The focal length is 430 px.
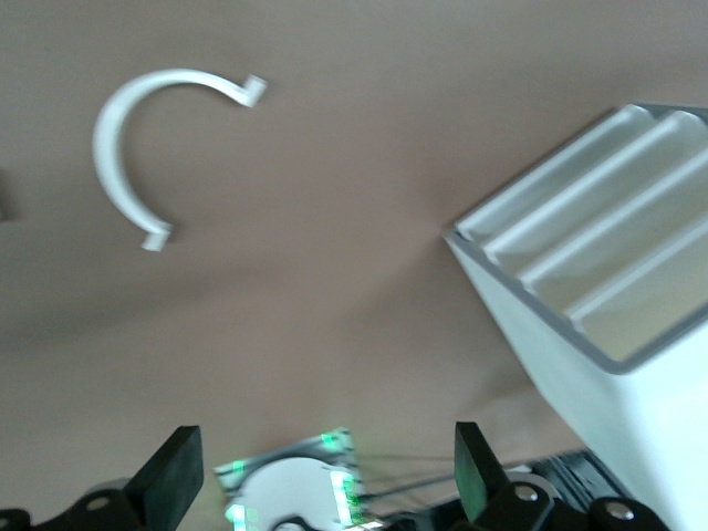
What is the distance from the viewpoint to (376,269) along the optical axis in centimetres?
53.0

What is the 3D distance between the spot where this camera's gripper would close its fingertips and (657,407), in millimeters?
265

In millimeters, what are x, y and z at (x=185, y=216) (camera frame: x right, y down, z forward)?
(-179, -56, 444)

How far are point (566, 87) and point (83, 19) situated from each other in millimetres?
488

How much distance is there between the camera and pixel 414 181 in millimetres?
493

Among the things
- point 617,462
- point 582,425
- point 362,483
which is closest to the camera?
point 617,462

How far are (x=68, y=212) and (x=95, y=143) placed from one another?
0.249 ft

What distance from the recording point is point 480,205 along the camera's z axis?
0.53 metres

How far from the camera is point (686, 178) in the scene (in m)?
0.39

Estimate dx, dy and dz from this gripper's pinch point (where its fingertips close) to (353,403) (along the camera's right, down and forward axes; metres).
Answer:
(0.005, 0.129, 0.451)

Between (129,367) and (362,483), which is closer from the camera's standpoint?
(129,367)

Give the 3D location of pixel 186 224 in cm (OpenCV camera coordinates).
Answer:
(-17.9, -4.9, 44.8)

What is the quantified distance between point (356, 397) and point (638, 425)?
37.3 centimetres

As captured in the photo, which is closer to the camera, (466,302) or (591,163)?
(591,163)

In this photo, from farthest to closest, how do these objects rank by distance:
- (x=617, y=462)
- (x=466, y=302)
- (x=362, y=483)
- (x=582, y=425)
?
(x=362, y=483) → (x=466, y=302) → (x=582, y=425) → (x=617, y=462)

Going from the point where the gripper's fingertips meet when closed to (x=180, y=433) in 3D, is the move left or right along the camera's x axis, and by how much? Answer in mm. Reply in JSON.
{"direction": "left", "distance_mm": 48}

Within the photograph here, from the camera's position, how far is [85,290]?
0.45 meters

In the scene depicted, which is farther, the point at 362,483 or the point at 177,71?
the point at 362,483

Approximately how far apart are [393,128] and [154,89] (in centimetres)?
23.5

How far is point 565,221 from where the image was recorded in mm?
455

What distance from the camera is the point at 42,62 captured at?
14.19 inches

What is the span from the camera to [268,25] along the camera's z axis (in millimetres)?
390

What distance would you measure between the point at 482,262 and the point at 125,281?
380mm

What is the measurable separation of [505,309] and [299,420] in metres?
0.32

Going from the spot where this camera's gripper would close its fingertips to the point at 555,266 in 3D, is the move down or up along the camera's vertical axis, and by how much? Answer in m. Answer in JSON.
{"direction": "up", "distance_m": 0.066}

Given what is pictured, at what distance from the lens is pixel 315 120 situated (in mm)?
436

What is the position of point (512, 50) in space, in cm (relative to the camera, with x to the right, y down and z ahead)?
(16.6, -23.6, 45.5)
